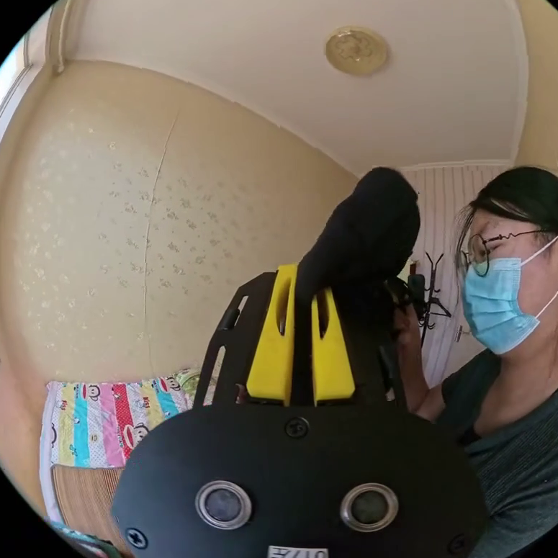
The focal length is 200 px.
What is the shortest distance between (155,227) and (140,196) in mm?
276

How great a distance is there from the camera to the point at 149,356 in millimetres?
1438

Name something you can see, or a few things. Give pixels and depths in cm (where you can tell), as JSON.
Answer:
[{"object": "sheet", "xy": [102, 415]}, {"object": "wall", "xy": [136, 240], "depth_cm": 132.7}, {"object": "mat", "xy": [88, 507]}]

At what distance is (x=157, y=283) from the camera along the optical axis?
146.7 centimetres

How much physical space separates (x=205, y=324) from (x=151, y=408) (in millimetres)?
853

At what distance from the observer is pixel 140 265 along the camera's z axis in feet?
4.48

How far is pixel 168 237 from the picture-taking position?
149.0 centimetres

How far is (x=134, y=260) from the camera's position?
1333 mm

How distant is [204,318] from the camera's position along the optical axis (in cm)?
175.5

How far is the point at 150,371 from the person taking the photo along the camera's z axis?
1.44 metres

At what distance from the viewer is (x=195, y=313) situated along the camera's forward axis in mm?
1701

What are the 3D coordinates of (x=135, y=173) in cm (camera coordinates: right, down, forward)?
(-114.0, -78.3, 123.2)

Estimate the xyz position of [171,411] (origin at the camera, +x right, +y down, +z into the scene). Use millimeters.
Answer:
(-799, 939, 1183)
